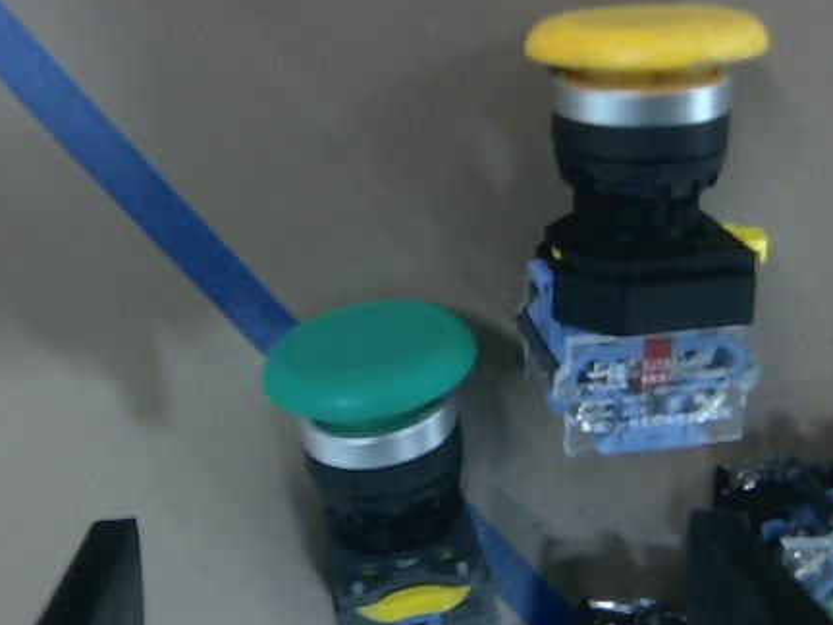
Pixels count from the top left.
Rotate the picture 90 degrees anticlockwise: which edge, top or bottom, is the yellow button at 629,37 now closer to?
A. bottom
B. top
B
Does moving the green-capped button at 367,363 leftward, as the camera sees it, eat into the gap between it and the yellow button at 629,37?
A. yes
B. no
B
